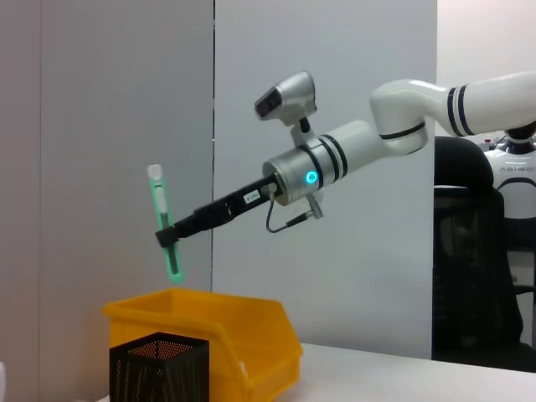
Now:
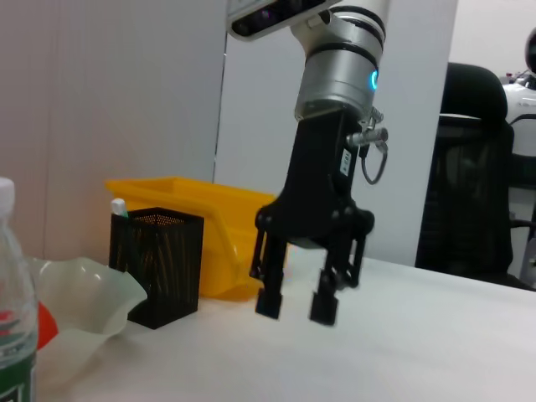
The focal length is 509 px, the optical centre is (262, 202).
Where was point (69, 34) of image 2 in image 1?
[58, 161]
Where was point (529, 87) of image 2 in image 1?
[510, 152]
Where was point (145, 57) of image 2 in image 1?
[135, 171]
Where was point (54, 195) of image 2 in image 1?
[47, 327]
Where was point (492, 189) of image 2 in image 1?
[490, 257]
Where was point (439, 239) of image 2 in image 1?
[445, 313]
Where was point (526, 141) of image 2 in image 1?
[515, 205]
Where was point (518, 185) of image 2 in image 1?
[515, 248]
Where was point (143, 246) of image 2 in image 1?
[146, 384]
